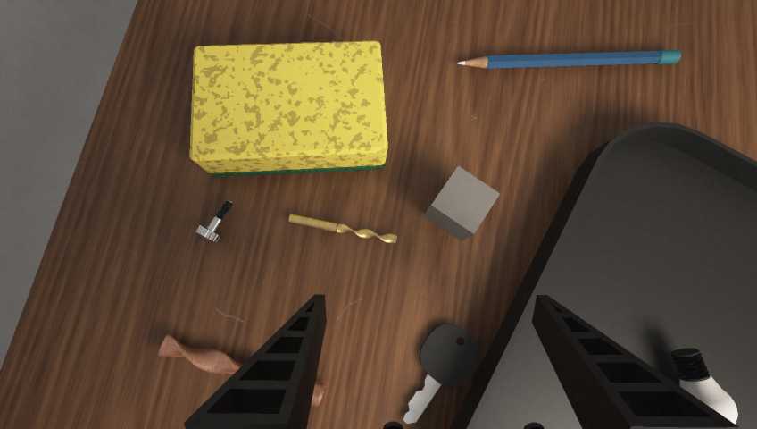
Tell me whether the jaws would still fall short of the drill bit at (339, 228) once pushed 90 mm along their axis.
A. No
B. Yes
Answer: A
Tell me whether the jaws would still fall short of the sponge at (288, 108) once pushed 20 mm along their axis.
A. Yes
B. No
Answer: A
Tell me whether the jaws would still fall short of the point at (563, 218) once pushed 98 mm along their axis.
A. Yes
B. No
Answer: B
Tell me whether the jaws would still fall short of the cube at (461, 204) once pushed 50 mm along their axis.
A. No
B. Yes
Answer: A
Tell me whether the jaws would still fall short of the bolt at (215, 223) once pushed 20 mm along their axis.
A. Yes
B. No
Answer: A
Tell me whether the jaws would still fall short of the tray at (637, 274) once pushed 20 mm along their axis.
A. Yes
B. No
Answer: A
